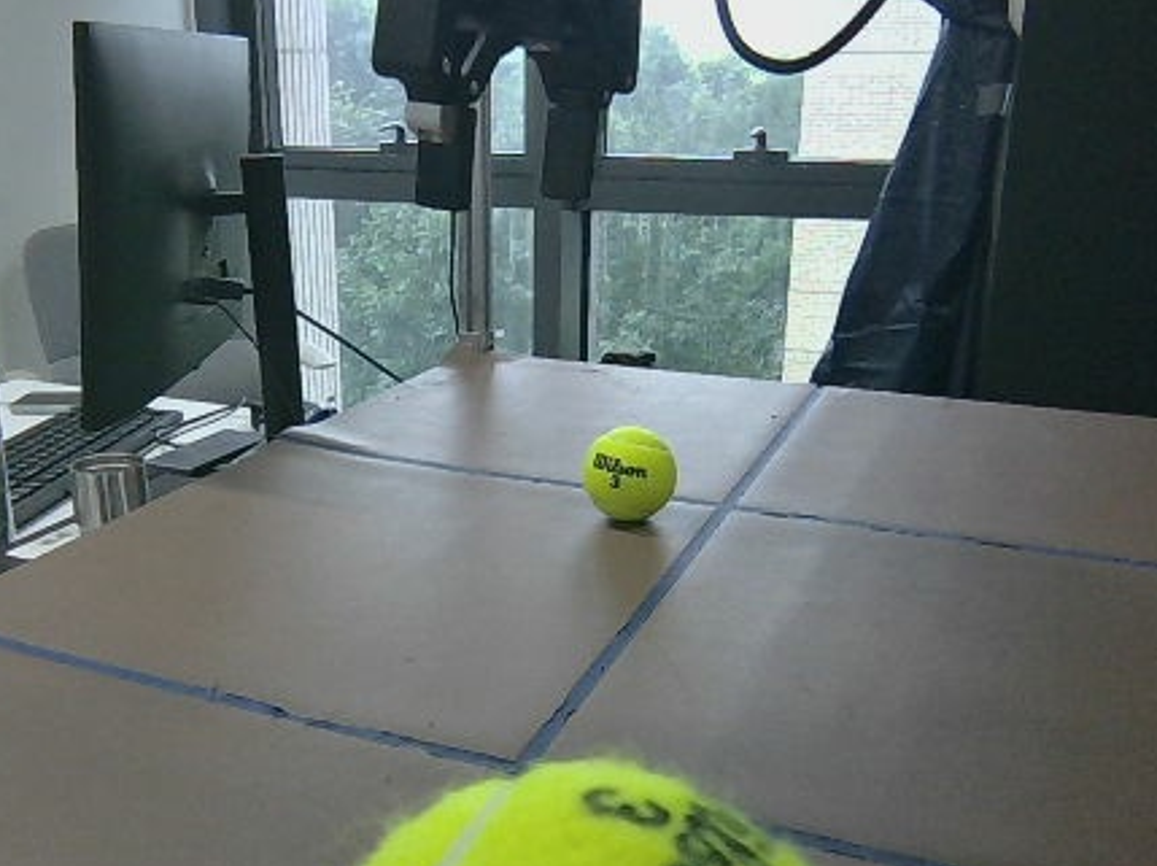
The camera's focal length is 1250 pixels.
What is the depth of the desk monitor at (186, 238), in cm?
113.9
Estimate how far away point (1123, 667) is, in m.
0.701
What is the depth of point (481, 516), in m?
0.935
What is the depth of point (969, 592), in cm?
79.9
